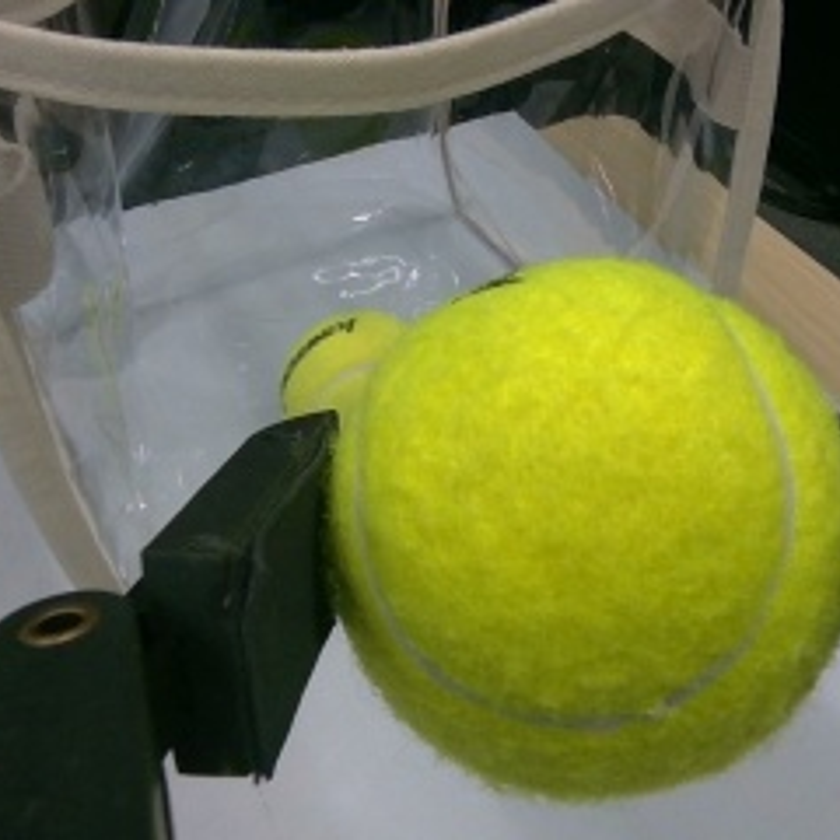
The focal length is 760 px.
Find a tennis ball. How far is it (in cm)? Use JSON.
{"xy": [596, 533], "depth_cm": 5.8}
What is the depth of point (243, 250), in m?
0.417
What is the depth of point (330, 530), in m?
0.080
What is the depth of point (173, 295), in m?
0.391
